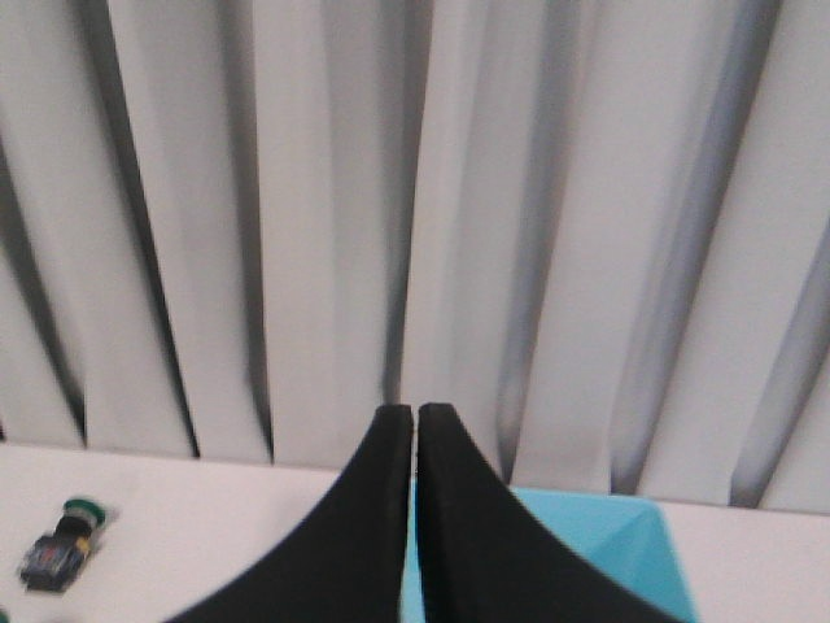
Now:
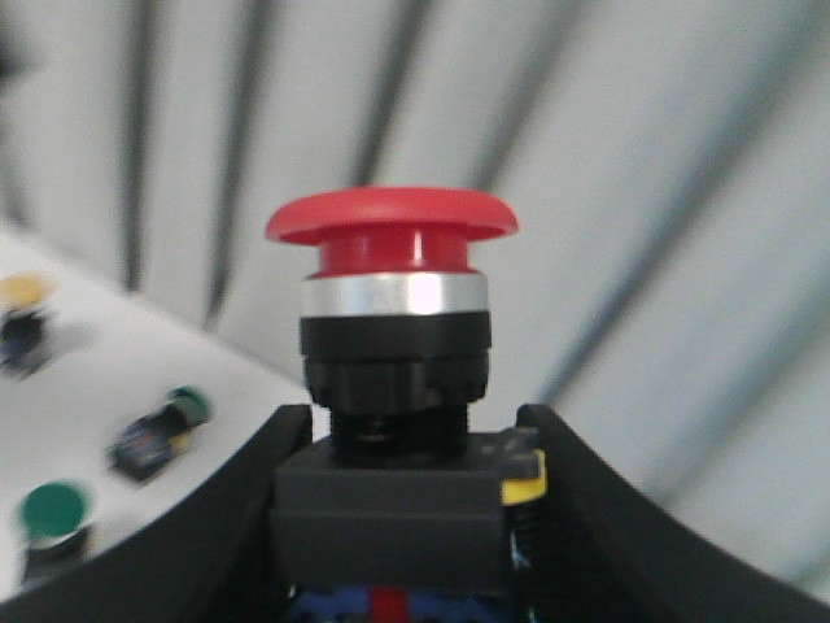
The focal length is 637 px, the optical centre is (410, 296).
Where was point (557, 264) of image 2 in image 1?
[340, 276]
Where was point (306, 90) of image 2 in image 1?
[83, 207]
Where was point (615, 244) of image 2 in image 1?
[377, 245]
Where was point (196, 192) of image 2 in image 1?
[26, 323]
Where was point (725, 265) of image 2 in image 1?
[456, 233]
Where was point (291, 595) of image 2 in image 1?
on the gripper
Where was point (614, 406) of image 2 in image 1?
[435, 370]
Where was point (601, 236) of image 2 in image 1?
[362, 243]
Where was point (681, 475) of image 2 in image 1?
[514, 404]
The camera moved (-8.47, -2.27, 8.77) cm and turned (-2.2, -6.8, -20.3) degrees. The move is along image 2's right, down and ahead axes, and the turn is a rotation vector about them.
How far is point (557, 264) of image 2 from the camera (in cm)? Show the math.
In image 1: (340, 276)
Lens distortion: small
With the camera's turn undone = (340, 276) rotated by (2.2, 6.8, 20.3) degrees = (430, 242)
Disparity in x = 430 - 557 = -127 px
Pixels from centre = 430 - 410 = 20 px
Depth = (focal length * move right - pixels from centre * move ahead) / disparity = (637 * (-8.47) - 20 * 8.77) / (-127) = (-5395.39 - 175.4) / (-127) = -5570.79 / (-127) = 43.9 cm
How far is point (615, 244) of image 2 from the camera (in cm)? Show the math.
In image 1: (377, 245)
Lens distortion: small
With the camera's turn undone = (377, 245) rotated by (2.2, 6.8, 20.3) degrees = (475, 226)
Disparity in x = 475 - 615 = -140 px
Pixels from centre = 475 - 410 = 65 px
Depth = (focal length * move right - pixels from centre * move ahead) / disparity = (637 * (-8.47) - 65 * 8.77) / (-140) = (-5395.39 - 570.05) / (-140) = -5965.44 / (-140) = 42.6 cm
